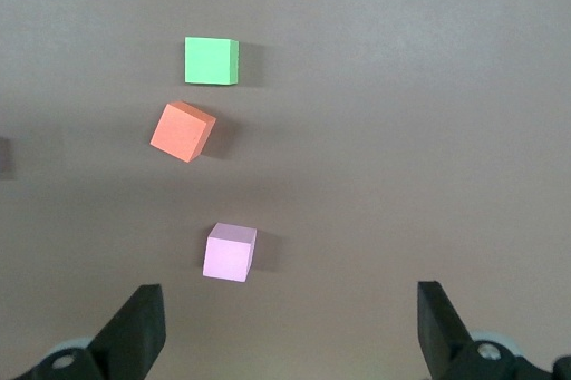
the way the orange block at (185, 127) has to move sideways to be horizontally centred in the shot: right.
The vertical direction in the picture that takes the green block at (210, 58) to the pale pink block at (230, 244) is down.
The vertical direction in the picture that takes the pale pink block at (230, 244) to the orange block at (185, 127) is up.
